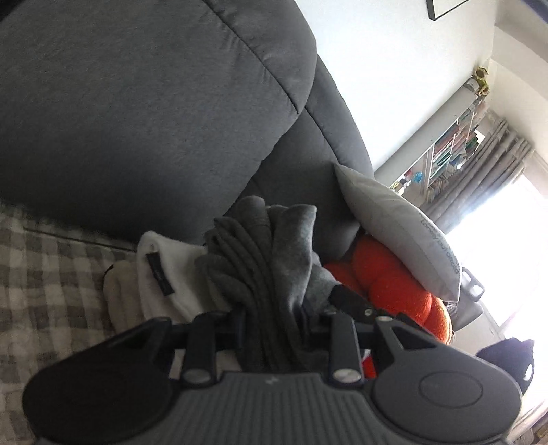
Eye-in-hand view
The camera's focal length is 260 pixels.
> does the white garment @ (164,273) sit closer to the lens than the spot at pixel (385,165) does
yes
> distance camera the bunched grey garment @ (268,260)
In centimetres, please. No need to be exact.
14 centimetres
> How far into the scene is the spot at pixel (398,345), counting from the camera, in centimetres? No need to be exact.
7 centimetres
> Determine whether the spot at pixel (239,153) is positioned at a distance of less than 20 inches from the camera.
yes
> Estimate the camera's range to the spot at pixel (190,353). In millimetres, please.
73 millimetres
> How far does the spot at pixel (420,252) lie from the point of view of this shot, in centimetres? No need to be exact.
44 centimetres
